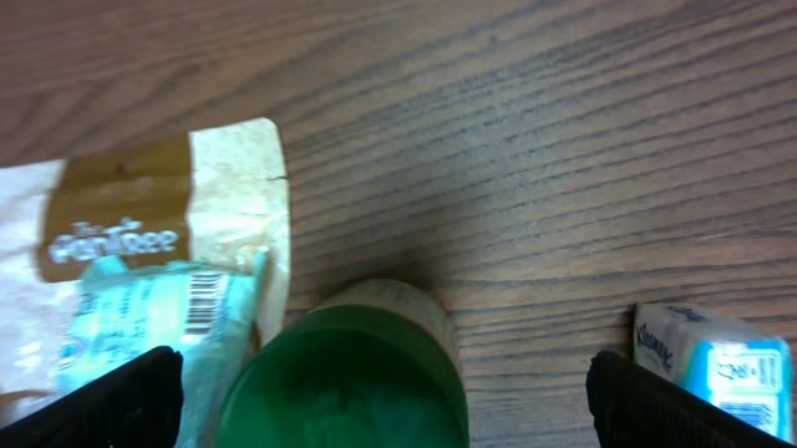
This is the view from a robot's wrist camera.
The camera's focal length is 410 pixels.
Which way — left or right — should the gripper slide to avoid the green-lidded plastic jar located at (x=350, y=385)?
right
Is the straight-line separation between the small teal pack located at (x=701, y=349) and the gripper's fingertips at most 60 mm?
Nope
